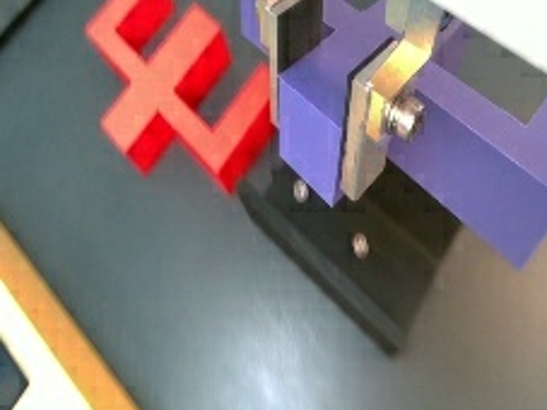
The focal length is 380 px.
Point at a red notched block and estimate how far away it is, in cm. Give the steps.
Pixel: (165, 92)
Edges: (92, 19), (251, 160)
Span in pixels = √((251 - 92)² + (160 - 19)²) = 213 px
Actual span ≈ 16.0 cm
Depth = focal length × actual span / span in pixels = 380 × 16.0 / 213 = 28.5 cm
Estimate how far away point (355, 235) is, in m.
0.260
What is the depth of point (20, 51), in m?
0.343
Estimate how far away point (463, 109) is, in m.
0.141
